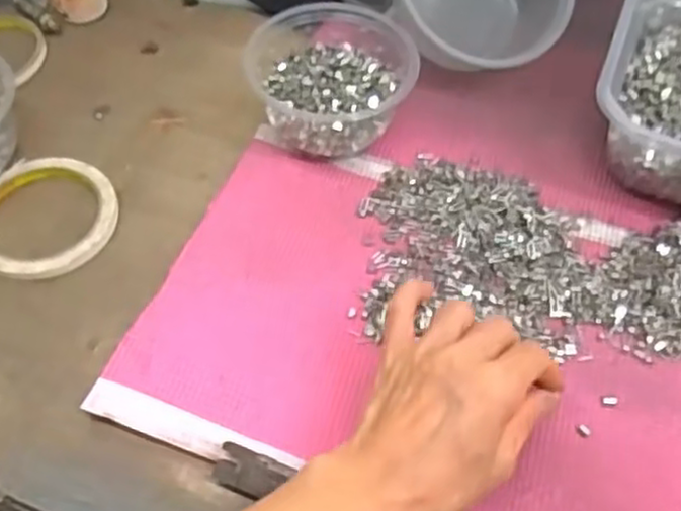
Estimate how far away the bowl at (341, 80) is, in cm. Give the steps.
Edges: (242, 67), (420, 67)
Real size ≈ 12.8 cm
Size in the image = 420 - 242 = 178 px
Focal length ≈ 730 px
Depth = focal length * real size / size in the image = 730 * 12.8 / 178 = 52.5 cm
